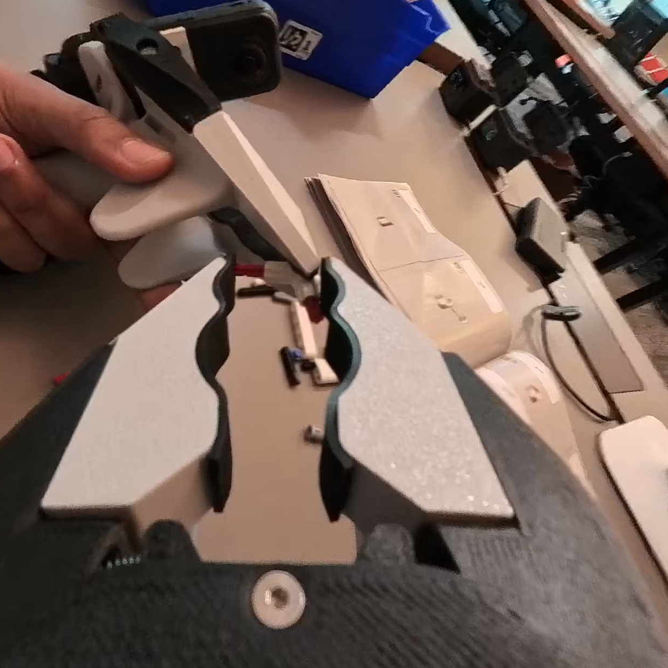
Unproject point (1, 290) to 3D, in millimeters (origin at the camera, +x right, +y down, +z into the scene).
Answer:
(-151, -19, 177)

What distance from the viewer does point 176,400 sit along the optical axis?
7.8cm

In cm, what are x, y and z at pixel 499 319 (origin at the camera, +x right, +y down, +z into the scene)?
(13.2, -1.5, 38.1)

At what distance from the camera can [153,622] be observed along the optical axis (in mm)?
49

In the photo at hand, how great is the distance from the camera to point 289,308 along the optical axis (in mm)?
278

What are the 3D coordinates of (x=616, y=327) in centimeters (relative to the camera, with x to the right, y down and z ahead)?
(34.6, -1.3, 59.8)

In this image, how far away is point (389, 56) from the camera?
1.434 ft

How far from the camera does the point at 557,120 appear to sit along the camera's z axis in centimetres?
58.9

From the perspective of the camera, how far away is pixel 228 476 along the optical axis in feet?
0.26

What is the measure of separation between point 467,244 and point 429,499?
1.419ft

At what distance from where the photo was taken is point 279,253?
0.15m

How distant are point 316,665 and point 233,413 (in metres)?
0.18

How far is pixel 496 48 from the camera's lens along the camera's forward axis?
2.40 m

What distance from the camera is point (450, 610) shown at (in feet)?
0.18
